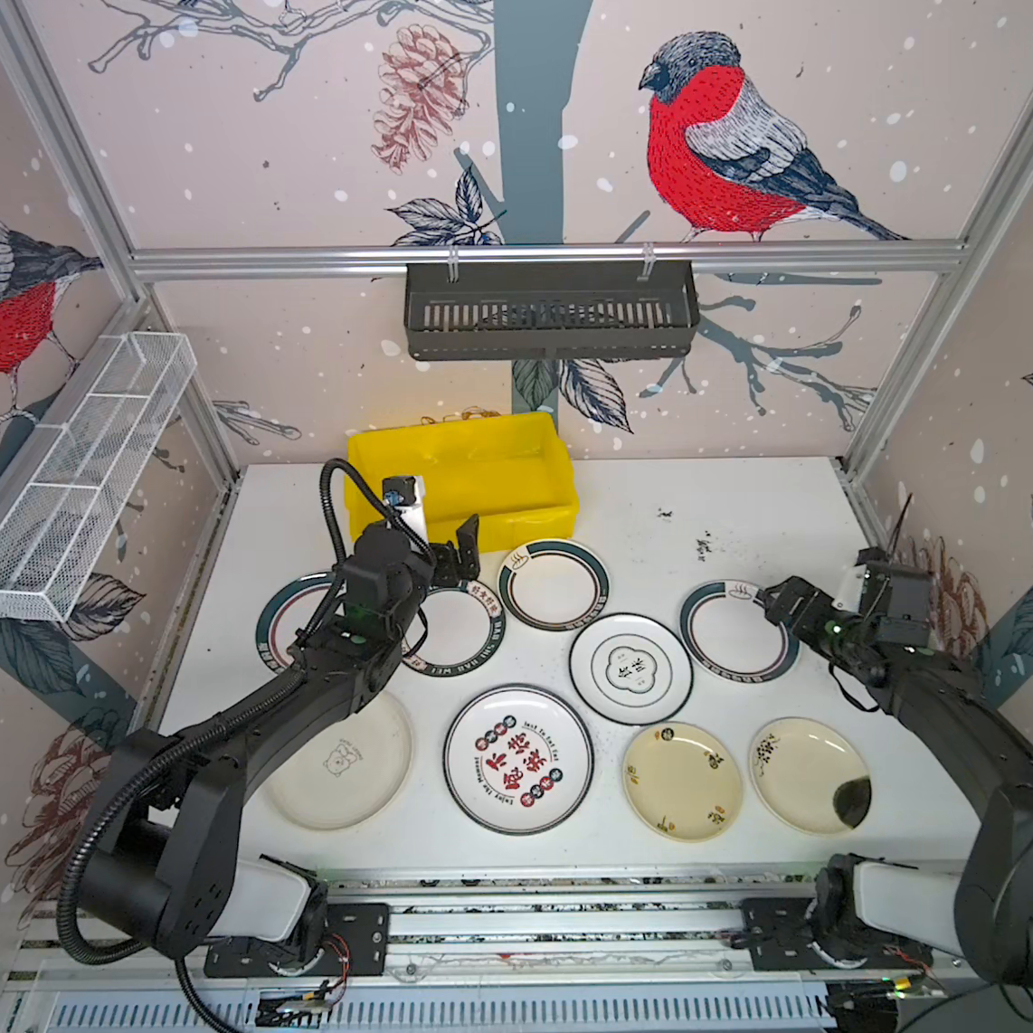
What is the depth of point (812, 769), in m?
0.864
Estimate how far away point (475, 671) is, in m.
0.956
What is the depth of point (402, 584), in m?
0.672
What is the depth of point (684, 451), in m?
1.280
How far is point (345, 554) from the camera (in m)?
0.645
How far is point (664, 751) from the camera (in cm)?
88.5
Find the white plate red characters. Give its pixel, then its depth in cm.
(518, 759), 88.0 cm
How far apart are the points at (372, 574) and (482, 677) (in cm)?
38.2
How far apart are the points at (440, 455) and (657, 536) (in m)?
0.422
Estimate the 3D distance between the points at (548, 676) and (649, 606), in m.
0.204
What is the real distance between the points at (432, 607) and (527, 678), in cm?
19.2
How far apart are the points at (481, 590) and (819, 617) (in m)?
0.490
